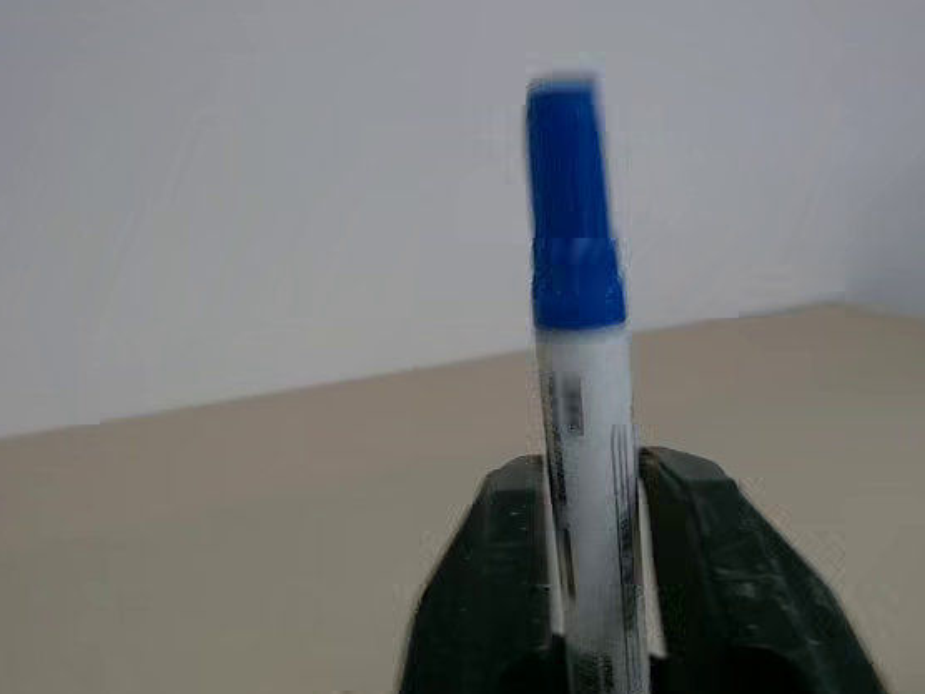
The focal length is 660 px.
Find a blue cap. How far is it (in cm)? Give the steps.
Position in the image: (579, 293)
Edges: (571, 80), (579, 328)
Apparent size = sqrt((579 - 571)**2 + (328 - 80)**2) = 248 px
True size ~ 3.0 cm
Distance = focal length * true size / apparent size = 660 * 3.0 / 248 = 8.0 cm
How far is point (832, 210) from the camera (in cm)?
83.3
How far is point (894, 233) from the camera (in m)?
0.896
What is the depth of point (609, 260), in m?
0.085
